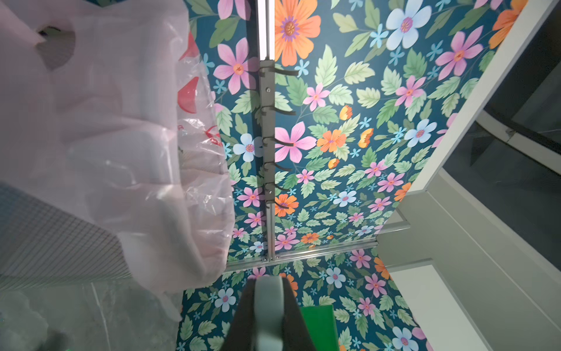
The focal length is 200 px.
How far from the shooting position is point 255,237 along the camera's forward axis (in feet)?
2.763

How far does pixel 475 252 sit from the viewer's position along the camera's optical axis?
4.994 feet

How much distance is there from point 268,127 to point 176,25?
1.107 ft

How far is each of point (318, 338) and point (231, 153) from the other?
506 millimetres

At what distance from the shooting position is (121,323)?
44.8cm

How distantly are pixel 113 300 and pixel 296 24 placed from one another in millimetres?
665

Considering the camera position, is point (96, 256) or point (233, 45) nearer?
point (96, 256)

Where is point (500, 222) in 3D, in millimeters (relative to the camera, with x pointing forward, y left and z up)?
(1382, -1631, -291)

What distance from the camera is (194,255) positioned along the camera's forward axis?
0.486 ft

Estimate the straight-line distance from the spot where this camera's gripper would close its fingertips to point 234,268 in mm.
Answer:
910

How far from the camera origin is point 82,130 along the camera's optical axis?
3.74 inches

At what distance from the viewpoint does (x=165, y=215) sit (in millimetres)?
115

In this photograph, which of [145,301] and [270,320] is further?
[145,301]

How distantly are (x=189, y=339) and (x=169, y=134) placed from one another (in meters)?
0.923

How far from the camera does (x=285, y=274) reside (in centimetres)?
91.6

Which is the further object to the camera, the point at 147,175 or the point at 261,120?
the point at 261,120

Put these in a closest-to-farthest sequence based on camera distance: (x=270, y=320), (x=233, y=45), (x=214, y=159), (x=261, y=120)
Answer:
(x=270, y=320) < (x=214, y=159) < (x=233, y=45) < (x=261, y=120)

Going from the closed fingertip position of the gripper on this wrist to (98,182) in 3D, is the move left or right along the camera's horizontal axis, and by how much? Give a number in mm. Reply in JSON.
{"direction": "left", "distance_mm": 82}

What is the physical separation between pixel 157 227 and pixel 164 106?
0.065 meters

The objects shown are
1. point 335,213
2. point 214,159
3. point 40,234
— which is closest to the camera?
point 40,234

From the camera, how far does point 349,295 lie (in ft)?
2.784

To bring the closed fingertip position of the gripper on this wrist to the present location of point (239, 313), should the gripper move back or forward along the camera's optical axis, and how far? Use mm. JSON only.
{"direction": "back", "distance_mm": 23}

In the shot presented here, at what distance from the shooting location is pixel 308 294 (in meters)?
0.858

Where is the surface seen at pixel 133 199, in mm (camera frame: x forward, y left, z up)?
(104, 72, -11)

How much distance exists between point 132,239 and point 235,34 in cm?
39.4

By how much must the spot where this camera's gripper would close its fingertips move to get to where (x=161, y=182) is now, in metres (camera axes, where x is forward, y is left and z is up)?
(0.018, 0.060, 0.048)

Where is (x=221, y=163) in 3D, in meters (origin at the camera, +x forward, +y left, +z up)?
(0.361, 0.089, 0.026)
